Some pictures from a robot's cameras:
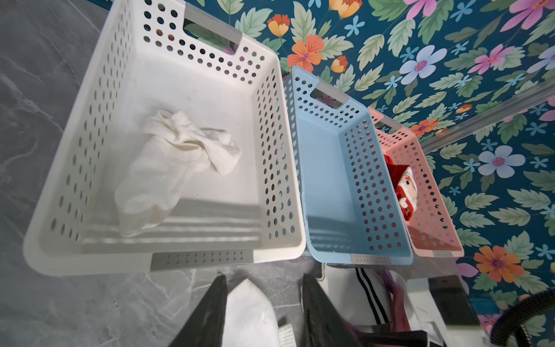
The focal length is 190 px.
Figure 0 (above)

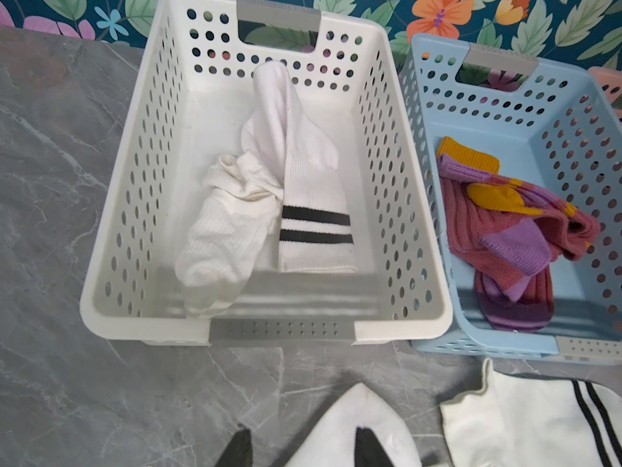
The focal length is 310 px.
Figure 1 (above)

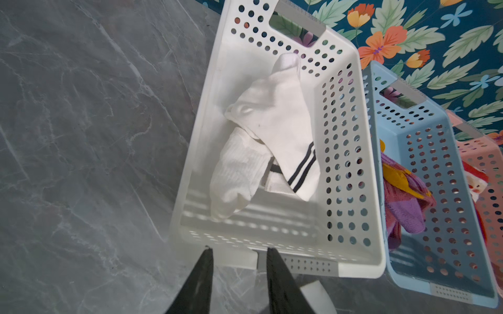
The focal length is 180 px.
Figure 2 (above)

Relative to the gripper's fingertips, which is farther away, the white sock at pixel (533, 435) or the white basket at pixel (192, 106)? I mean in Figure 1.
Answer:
white basket
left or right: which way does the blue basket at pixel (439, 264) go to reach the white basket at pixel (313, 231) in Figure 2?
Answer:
left
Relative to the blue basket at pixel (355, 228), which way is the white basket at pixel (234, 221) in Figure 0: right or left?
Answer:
left
